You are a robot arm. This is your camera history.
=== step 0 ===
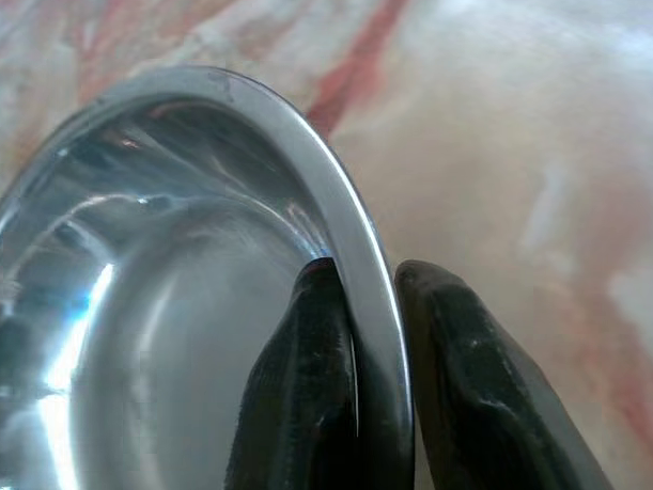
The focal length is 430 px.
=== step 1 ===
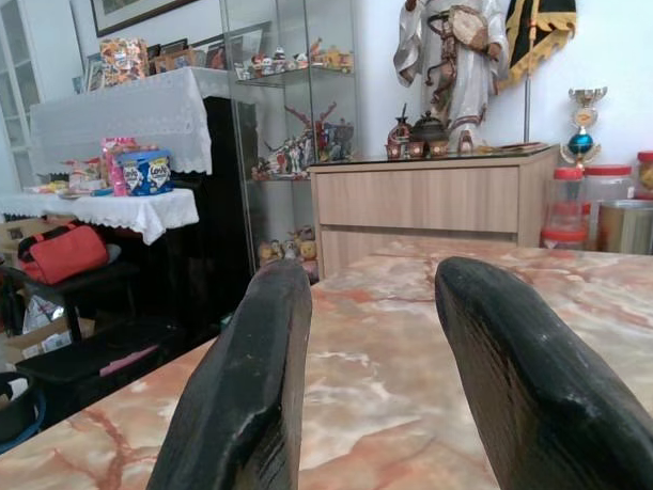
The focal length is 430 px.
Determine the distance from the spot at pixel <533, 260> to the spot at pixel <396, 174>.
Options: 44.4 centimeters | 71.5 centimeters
44.4 centimeters
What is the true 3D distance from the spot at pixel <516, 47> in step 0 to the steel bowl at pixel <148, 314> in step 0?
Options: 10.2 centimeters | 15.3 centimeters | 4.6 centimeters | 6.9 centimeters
15.3 centimeters
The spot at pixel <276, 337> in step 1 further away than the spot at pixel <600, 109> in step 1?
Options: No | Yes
No
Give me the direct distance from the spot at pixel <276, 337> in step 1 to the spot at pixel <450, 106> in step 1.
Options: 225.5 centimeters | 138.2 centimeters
138.2 centimeters
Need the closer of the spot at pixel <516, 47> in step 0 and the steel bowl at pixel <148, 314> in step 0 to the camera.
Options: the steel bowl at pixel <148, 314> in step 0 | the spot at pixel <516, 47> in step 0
the spot at pixel <516, 47> in step 0
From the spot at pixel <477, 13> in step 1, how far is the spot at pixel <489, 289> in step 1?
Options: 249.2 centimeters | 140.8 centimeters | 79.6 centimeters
140.8 centimeters
